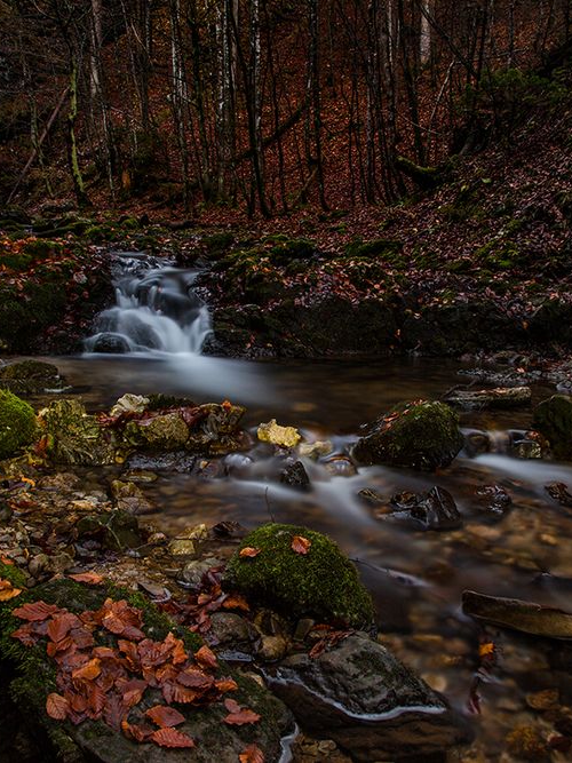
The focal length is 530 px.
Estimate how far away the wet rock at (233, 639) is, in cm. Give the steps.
Edges: (207, 636), (258, 636)
Actual span: about 29.3 cm
Span in the image = 258 - 207 = 51 px
Distance from the camera = focal length * actual span / span in the image = 530 * 29.3 / 51 = 304.5 cm
